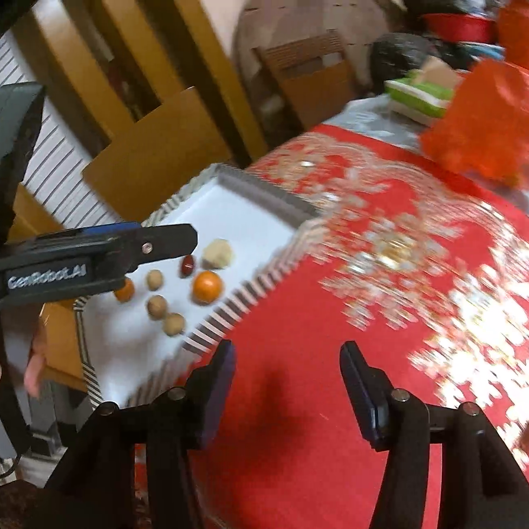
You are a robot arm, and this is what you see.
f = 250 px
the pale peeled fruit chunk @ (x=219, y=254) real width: 3.2 cm
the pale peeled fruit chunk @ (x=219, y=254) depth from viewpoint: 26.3 cm
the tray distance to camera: 24.7 cm
